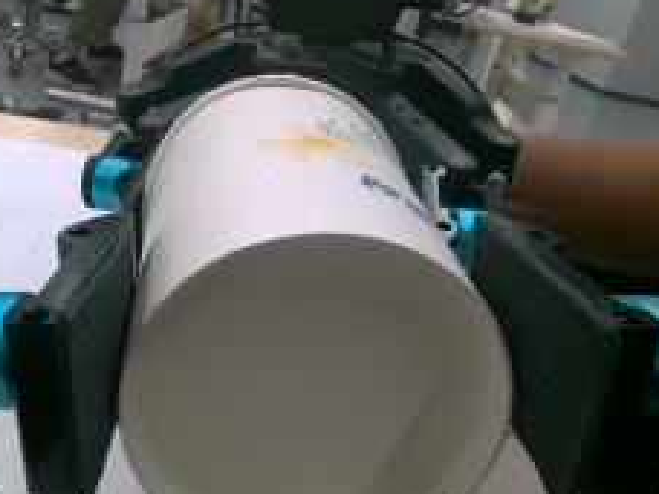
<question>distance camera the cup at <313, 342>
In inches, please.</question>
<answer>Roughly 3 inches.</answer>
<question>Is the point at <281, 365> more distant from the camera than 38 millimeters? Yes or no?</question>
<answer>yes</answer>
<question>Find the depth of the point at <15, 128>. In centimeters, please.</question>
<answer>The depth is 51 centimeters.</answer>
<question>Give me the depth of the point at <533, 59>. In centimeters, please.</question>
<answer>Depth: 332 centimeters.</answer>
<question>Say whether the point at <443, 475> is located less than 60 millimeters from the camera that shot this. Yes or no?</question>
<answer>no</answer>
